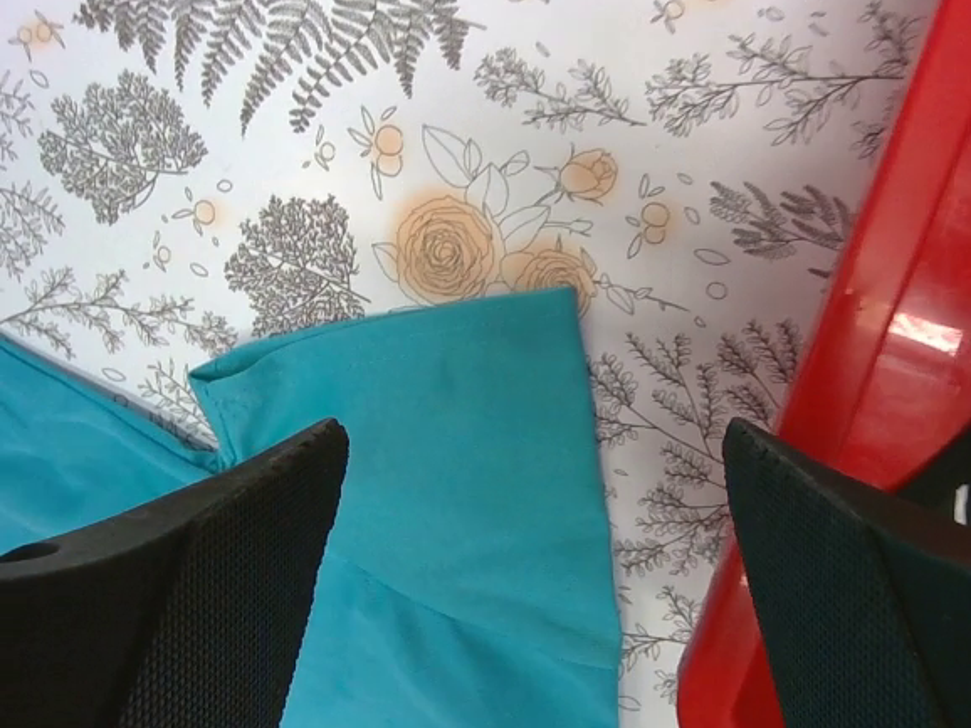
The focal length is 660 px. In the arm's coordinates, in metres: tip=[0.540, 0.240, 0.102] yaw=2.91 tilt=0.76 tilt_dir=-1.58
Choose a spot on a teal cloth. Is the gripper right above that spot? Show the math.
Teal cloth: at (464, 626)
Going straight down, the gripper lands at: (586, 372)
Offset right in the image ≈ -0.046 m
Offset up in the image ≈ -0.100 m
Image right, in the arm's axes = (cos(yaw), sin(yaw)) = (cos(2.91), sin(2.91)) = (-0.973, 0.230)
Image up, in the arm's axes = (-sin(yaw), cos(yaw)) = (-0.230, -0.973)
Move = offset right × image right + offset up × image up = -0.046 × (-0.973, 0.230) + (-0.100) × (-0.230, -0.973) = (0.068, 0.087) m
Goal = tip + move = (0.540, 0.240) + (0.068, 0.087) = (0.608, 0.327) m
Length of the move = √(0.068² + 0.087²) = 0.110 m
Lined up (within 0.02 m)? 0.110 ≥ 0.02, so no
